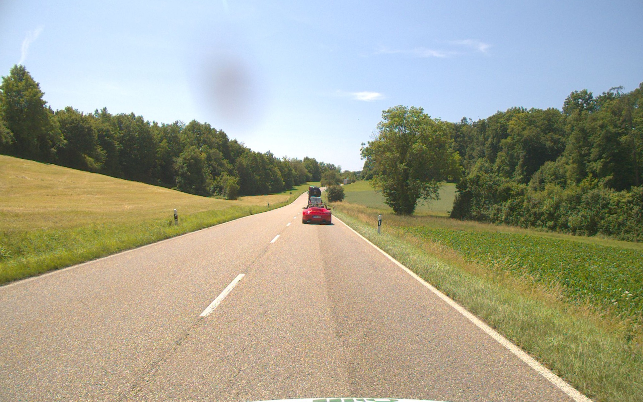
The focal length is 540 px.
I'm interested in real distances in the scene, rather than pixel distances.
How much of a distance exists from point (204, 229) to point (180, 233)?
3.52 m

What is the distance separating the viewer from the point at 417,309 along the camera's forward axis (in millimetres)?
7775

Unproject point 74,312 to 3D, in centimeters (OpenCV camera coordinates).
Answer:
(-332, 144, 711)

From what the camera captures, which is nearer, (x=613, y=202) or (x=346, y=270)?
(x=346, y=270)

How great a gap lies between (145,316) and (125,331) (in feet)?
2.72

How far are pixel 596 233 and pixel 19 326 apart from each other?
80.3 meters

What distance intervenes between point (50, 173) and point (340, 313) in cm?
6080

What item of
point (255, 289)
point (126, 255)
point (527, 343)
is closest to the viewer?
point (527, 343)

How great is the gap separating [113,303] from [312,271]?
4.81 meters

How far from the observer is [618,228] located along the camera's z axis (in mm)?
72529

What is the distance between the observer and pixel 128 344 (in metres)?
5.66

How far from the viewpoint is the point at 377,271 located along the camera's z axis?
11.7 meters

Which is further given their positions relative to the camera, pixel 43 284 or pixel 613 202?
pixel 613 202

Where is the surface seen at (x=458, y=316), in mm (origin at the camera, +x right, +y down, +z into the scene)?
(1792, 1542, 7353)

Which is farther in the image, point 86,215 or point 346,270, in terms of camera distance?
point 86,215

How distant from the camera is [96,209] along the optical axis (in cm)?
2745

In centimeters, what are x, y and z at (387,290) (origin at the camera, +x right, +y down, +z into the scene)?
(105, 153, 930)

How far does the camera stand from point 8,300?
7828mm

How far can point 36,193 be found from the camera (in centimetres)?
3139

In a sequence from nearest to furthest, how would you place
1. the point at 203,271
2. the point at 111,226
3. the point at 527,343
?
the point at 527,343, the point at 203,271, the point at 111,226

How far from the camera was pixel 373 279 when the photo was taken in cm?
1078

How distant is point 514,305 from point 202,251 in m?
9.79

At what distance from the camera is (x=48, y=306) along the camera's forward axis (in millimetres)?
7431
